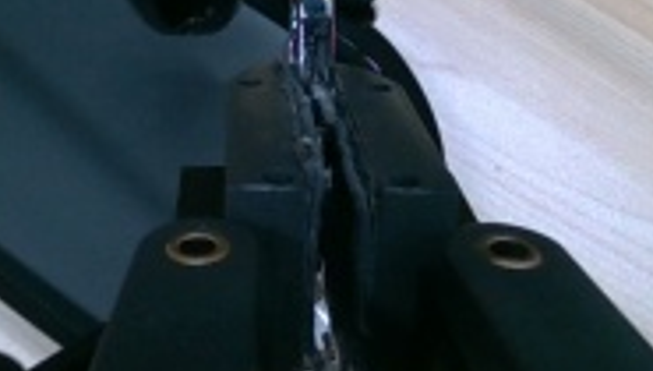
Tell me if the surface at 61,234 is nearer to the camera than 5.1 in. No
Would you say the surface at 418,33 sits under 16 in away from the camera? Yes
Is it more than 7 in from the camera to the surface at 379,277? No
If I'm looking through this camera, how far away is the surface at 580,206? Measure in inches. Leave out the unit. 12.1
